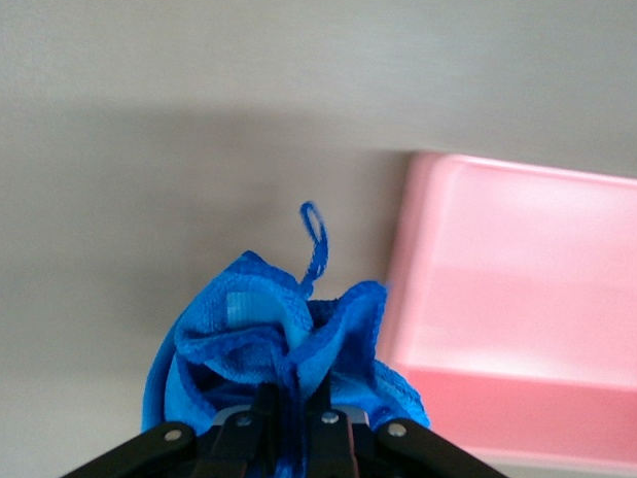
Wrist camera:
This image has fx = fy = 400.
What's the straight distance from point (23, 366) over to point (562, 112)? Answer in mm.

Looks like 560 mm.

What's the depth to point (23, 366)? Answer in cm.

About 41.0 cm from the camera.

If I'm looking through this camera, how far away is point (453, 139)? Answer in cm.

The depth is 32.4 cm.

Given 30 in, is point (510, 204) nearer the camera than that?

yes

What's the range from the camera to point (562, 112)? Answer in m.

Depth: 0.316 m.

